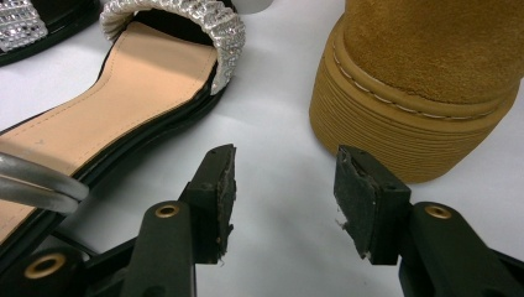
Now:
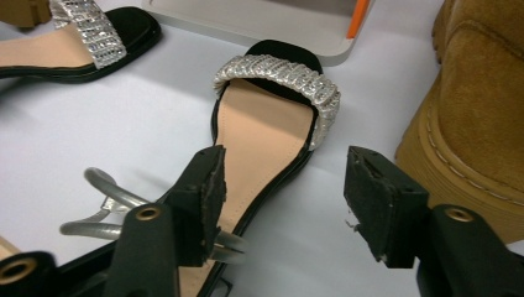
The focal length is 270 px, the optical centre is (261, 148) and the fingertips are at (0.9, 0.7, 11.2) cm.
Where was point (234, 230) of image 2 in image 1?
[75, 173]
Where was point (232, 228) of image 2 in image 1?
[73, 171]
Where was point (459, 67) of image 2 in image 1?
out of view
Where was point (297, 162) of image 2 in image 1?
[192, 105]
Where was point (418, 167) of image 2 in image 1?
[324, 93]
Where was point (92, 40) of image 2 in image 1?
out of view
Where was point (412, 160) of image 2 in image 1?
[319, 88]
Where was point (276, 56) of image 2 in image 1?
out of view
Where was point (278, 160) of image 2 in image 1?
[166, 101]
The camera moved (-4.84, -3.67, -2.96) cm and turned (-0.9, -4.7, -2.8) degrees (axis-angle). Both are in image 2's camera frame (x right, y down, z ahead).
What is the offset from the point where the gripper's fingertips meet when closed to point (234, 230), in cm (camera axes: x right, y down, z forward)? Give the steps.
In image 1: (75, 173)
Lens distortion: small
With the camera's turn undone = (75, 173) rotated by (0.9, 4.7, 2.8) degrees = (105, 159)
Parallax in x = 105 − 234 = -129 px
Pixels from centre = 105 − 261 = -156 px
Depth = (focal length × move right − pixels from centre × move ahead) ÷ parallax = (270 × (-4.84) − (-156) × (-2.96)) ÷ (-129) = (-1306.8 − 461.76) ÷ (-129) = -1768.56 ÷ (-129) = 13.7 cm
Right of the camera = (x − centre x) × depth ÷ focal length = (234 − 261) × 13.7 ÷ 270 = -1.4 cm
Down from the camera = (y − centre y) × depth ÷ focal length = (230 − 148) × 13.7 ÷ 270 = 4.2 cm
From the fingertips = (right, down, depth) − fingertips = (-1.4, 4.2, 13.7) − (0.9, 0.7, 11.2) = (-2.3, 3.5, 2.5) cm
Is that point where the fingertips would close? no
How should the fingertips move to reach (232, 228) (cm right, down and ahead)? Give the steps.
In image 1: (73, 171)
Lens distortion: small
With the camera's turn undone = (73, 171) rotated by (0.9, 4.7, 2.8) degrees = (104, 157)
Parallax in x = 104 − 232 = -128 px
Pixels from centre = 104 − 261 = -157 px
Depth = (focal length × move right − pixels from centre × move ahead) ÷ parallax = (270 × (-4.84) − (-157) × (-2.96)) ÷ (-128) = (-1306.8 − 464.72) ÷ (-128) = -1771.52 ÷ (-128) = 13.8 cm
Right of the camera = (x − centre x) × depth ÷ focal length = (232 − 261) × 13.8 ÷ 270 = -1.5 cm
Down from the camera = (y − centre y) × depth ÷ focal length = (228 − 148) × 13.8 ÷ 270 = 4.1 cm
From the fingertips = (right, down, depth) − fingertips = (-1.5, 4.1, 13.8) − (0.9, 0.7, 11.2) = (-2.4, 3.4, 2.6) cm
Is that point where the fingertips would close? no
